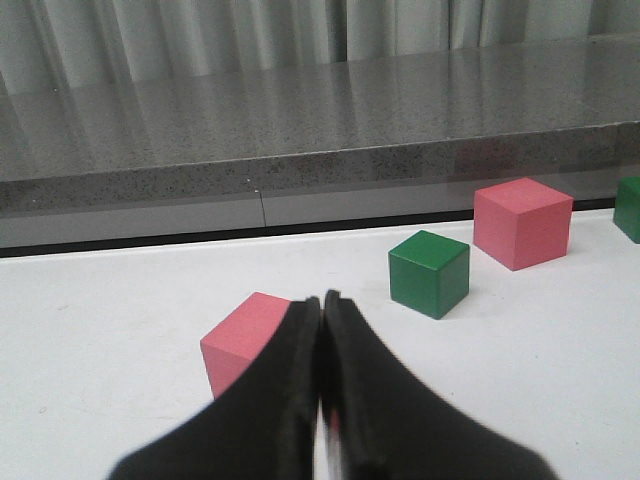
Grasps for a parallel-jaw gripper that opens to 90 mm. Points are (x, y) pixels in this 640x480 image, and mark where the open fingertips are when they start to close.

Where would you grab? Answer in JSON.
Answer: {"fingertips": [[379, 284], [477, 271]]}

